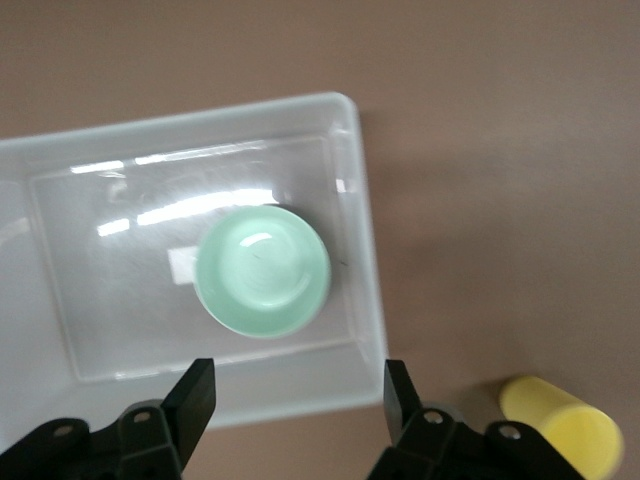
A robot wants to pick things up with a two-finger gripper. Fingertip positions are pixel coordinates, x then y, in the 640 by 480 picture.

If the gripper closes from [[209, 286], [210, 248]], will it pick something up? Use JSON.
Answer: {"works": false, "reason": "too_narrow"}

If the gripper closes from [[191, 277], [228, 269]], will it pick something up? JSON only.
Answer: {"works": true}

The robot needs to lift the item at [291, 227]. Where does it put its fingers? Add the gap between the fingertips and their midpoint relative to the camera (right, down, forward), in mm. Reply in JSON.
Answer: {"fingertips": [[181, 277], [239, 273]], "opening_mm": 56, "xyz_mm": [-110, 30, 378]}

